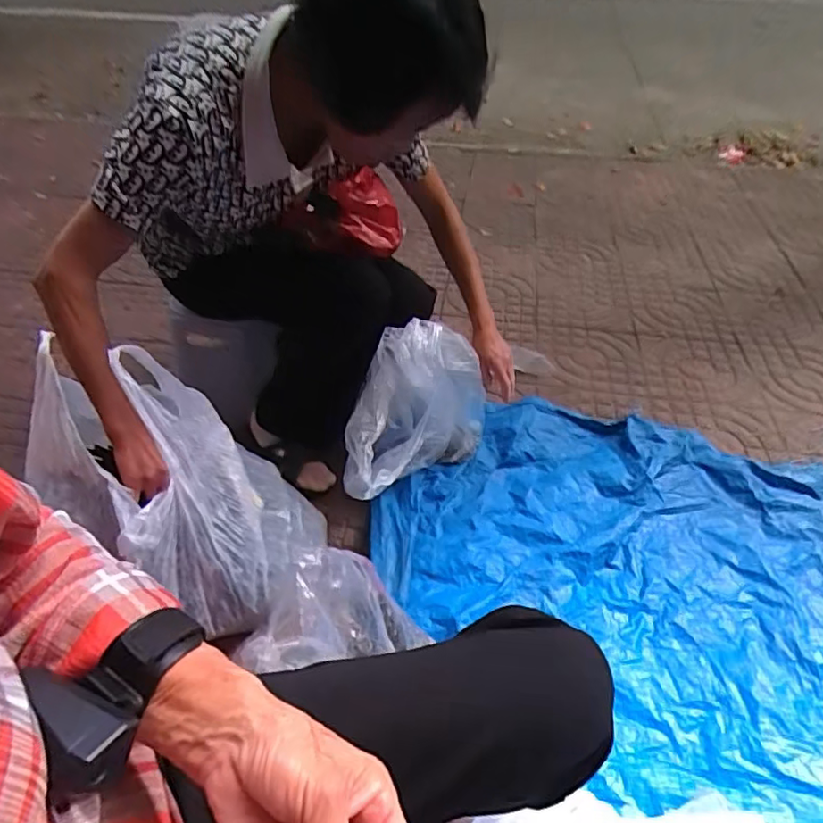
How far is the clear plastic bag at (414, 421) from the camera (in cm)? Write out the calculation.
Edges: (438, 321), (367, 500)
True size ≈ 32.9 cm
Size in pixels = √((438 - 367)² + (500 - 321)²) = 193 px
Focal length ≈ 580 px
Depth = focal length · true size / size in pixels = 580 · 32.9 / 193 = 98.9 cm
